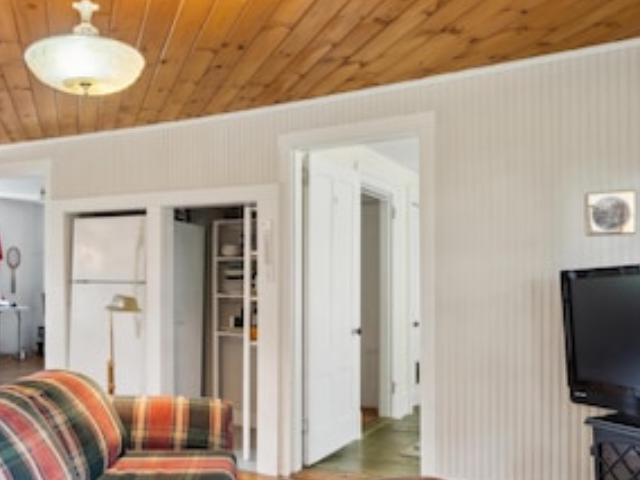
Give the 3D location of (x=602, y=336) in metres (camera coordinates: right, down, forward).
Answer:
(1.28, 0.46, 3.31)

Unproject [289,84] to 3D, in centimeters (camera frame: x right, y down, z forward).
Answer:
(-20, -92, 416)

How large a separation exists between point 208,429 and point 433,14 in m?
2.15

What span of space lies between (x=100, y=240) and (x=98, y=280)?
1.05ft

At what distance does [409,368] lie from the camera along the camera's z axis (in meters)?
7.01

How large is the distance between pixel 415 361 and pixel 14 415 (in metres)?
5.25

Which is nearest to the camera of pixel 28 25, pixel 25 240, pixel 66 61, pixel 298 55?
pixel 66 61

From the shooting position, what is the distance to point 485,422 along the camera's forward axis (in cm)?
389

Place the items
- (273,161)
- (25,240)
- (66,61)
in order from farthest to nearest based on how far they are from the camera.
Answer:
(25,240), (273,161), (66,61)

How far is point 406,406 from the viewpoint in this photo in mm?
6901

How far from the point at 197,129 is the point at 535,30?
2.40 m

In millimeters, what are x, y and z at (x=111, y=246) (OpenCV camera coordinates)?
(-1634, 56, 5155)

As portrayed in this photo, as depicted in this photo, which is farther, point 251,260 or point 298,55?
point 251,260

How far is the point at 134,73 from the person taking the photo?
238 cm

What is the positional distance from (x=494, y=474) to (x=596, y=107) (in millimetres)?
2029

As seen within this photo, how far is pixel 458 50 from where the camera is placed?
3.70m

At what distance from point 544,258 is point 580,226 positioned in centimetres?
24

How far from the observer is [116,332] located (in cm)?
510

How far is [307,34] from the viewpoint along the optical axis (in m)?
3.36

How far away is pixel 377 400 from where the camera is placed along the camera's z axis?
6.87 m

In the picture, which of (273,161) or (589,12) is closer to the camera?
(589,12)

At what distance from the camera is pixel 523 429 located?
3.80 metres

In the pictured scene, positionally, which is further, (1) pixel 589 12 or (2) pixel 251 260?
(2) pixel 251 260
